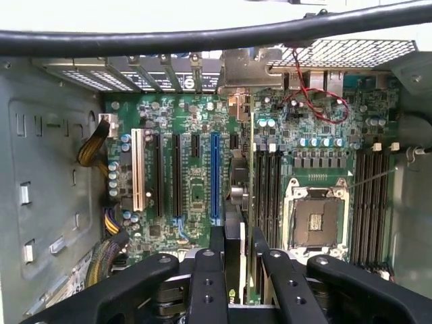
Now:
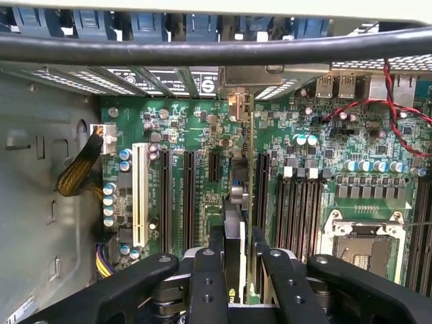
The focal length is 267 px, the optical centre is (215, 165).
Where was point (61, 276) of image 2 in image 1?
[80, 228]
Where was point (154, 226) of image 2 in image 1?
[149, 194]
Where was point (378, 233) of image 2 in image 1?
[327, 195]
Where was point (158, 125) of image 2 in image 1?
[151, 115]
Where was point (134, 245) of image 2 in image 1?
[134, 210]
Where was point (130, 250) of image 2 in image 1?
[131, 215]
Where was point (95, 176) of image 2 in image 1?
[102, 156]
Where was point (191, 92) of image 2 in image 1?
[176, 88]
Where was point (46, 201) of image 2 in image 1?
[69, 169]
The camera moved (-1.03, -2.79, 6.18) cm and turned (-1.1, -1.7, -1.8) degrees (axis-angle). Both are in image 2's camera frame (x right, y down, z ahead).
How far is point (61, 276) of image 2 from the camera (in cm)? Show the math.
Same point in image 1: (80, 228)
Lens distortion: small
Corrected for the turn = (80, 228) rotated by (1.1, 1.7, 1.8) degrees = (89, 218)
Disparity in y = 218 - 276 = -58 px
Pixels from centre = 218 - 165 = 53 px
Depth = (focal length × move down - pixels from centre × move ahead) / disparity = (267 × (-2.79) - 53 × 6.18) / (-58) = (-744.93 - 327.54) / (-58) = -1072.47 / (-58) = 18.5 cm
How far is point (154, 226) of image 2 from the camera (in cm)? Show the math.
Same point in image 1: (149, 194)
Lens distortion: small
Corrected for the turn = (149, 194) rotated by (1.1, 1.7, 1.8) degrees = (157, 187)
Disparity in y = 187 - 226 = -39 px
Pixels from centre = 187 - 165 = 22 px
Depth = (focal length × move down - pixels from centre × move ahead) / disparity = (267 × (-2.79) - 22 × 6.18) / (-39) = (-744.93 - 135.96) / (-39) = -880.89 / (-39) = 22.6 cm
